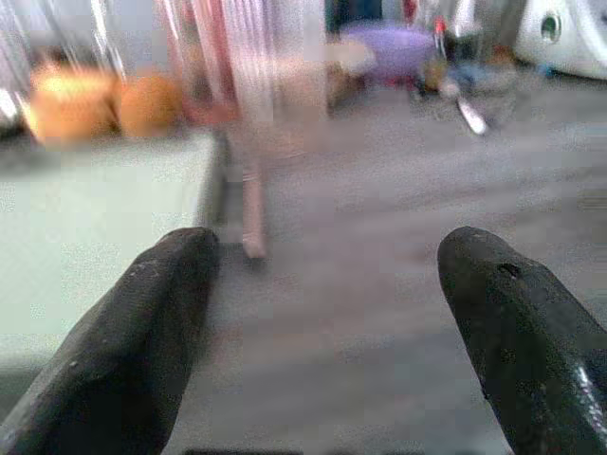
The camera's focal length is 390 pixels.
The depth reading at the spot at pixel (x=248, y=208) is 26.7 cm.
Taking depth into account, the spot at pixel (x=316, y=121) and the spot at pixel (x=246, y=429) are 28.7 cm apart.
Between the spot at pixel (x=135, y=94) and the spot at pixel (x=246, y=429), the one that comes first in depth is the spot at pixel (x=246, y=429).
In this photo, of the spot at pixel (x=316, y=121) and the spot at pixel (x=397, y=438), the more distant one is the spot at pixel (x=316, y=121).
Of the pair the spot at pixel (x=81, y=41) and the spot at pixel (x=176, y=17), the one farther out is the spot at pixel (x=81, y=41).
